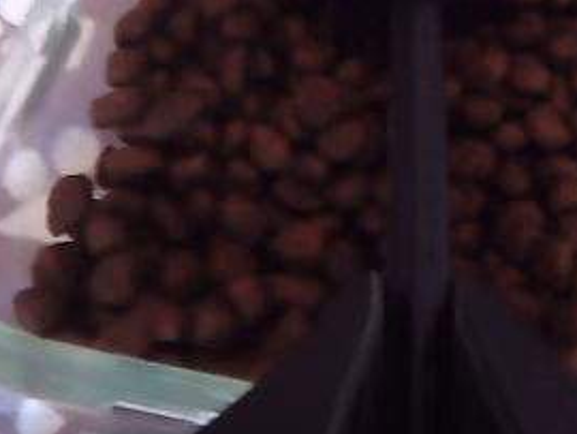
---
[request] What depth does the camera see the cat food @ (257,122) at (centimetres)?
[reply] Roughly 17.9 cm
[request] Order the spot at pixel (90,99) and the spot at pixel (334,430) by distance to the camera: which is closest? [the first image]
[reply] The spot at pixel (334,430)
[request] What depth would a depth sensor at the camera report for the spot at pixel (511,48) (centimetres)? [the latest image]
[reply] Roughly 18.7 cm
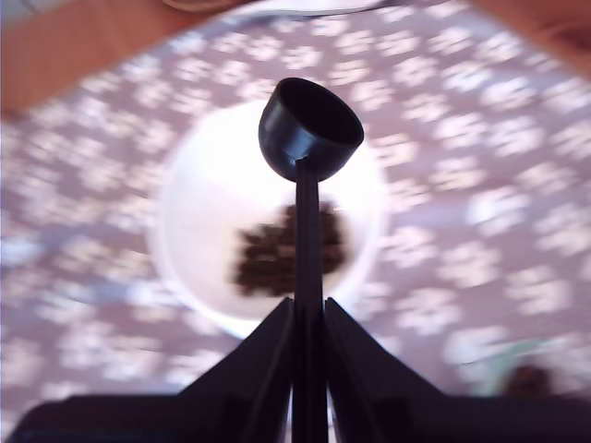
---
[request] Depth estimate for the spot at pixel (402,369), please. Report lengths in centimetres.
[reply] Roughly 8.8 cm
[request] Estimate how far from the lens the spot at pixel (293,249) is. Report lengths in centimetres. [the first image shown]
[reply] Roughly 16.8 cm
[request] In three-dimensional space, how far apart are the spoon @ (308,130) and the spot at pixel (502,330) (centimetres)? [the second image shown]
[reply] Roughly 17.3 cm
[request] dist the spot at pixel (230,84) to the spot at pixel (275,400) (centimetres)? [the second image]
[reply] Roughly 34.8 cm
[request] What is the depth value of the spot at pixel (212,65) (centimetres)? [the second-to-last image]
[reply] Roughly 18.3 cm
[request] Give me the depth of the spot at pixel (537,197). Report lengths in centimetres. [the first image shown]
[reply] Roughly 17.3 cm
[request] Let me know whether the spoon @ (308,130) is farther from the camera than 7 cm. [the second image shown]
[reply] Yes
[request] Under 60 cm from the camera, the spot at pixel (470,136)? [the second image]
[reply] Yes
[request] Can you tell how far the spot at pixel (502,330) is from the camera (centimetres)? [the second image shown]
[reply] Roughly 24.8 cm
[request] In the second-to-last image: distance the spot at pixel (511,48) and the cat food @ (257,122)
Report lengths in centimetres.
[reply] Roughly 5.3 cm
